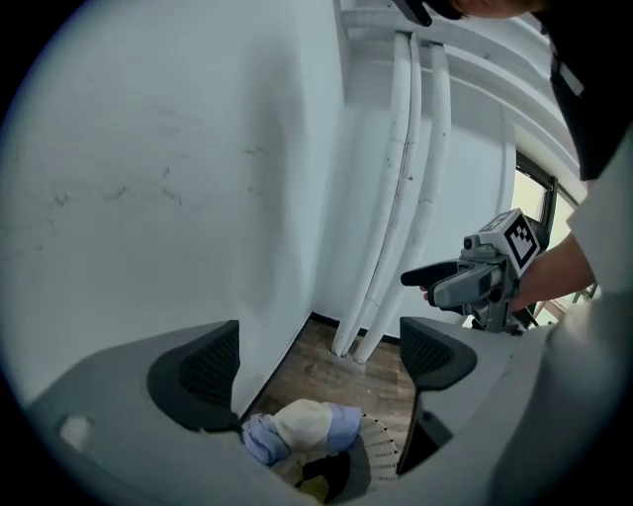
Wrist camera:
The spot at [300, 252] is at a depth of 24.9 inches.
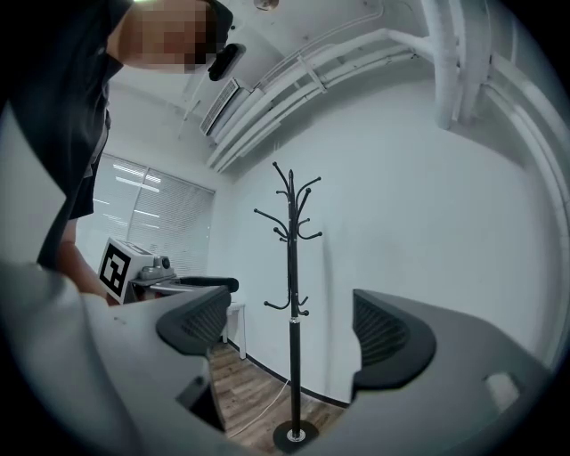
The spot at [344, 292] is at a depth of 30.7 inches.
